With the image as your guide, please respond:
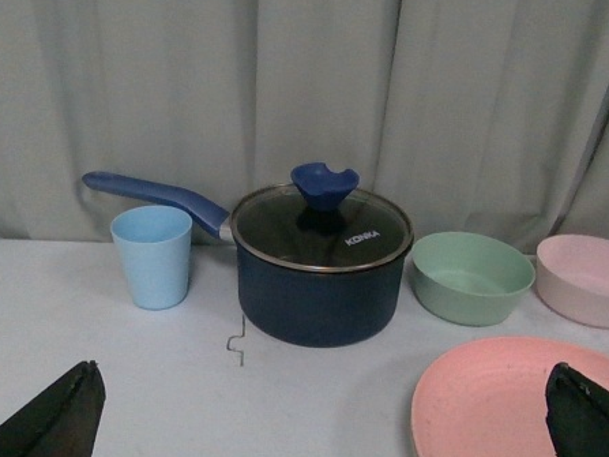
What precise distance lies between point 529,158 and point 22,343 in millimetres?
545

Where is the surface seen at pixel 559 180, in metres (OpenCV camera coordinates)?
(0.271, -0.050, 0.601)

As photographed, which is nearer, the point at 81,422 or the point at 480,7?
the point at 81,422

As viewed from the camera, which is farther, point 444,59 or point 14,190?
point 14,190

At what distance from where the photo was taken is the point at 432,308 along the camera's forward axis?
55.2cm

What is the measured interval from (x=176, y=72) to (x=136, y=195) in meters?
0.130

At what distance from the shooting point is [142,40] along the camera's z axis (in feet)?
1.626

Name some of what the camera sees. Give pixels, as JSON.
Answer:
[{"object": "pink plate", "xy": [523, 450]}]

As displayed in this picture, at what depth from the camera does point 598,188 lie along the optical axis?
24.20 inches

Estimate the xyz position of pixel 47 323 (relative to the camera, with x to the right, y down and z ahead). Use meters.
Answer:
(-0.249, 0.092, 0.505)

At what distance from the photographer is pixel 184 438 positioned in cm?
39.4

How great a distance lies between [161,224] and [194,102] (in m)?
0.125

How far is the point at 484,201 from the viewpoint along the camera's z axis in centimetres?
63.0

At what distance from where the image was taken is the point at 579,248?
0.630 m

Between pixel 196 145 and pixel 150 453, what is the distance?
0.309 metres

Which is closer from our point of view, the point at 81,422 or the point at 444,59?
the point at 81,422

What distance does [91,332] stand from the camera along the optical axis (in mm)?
499

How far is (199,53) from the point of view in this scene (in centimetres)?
51.0
